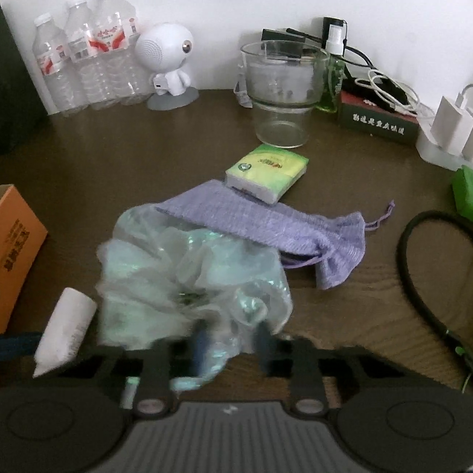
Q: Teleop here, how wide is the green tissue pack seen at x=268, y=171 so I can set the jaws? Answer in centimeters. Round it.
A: 5
